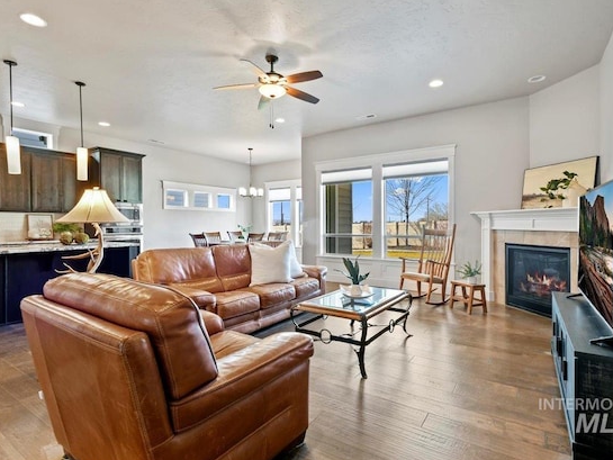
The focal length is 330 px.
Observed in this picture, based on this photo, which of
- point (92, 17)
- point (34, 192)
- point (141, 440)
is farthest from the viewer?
point (34, 192)

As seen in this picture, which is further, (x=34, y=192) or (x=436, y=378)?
(x=34, y=192)

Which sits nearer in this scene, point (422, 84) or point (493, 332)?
point (493, 332)

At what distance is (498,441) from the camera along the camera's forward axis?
173 cm

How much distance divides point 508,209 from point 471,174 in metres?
0.75

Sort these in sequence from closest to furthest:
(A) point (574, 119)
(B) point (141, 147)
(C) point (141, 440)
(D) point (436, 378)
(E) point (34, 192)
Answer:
(C) point (141, 440), (D) point (436, 378), (A) point (574, 119), (E) point (34, 192), (B) point (141, 147)

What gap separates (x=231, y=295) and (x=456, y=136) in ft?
13.7

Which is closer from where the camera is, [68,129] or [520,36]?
[520,36]

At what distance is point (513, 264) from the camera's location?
4.34m

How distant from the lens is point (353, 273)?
10.1 feet

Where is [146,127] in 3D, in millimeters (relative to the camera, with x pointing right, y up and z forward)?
(-2992, 1926, 6189)

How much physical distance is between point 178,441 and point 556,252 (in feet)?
14.4

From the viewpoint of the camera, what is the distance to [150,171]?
750cm

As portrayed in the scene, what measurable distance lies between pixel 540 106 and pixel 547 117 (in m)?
0.20

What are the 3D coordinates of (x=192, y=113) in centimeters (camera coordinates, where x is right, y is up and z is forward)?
(-185, 192, 537)

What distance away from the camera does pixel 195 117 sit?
560 cm

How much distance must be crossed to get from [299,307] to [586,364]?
199 cm

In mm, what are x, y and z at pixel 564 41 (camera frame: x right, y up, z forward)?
(2571, 1886, 3139)

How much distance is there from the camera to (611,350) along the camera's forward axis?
5.02 ft

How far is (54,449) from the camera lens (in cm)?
177

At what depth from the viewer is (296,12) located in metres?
2.77

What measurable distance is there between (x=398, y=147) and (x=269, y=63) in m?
2.89

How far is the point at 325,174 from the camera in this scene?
6.63 m
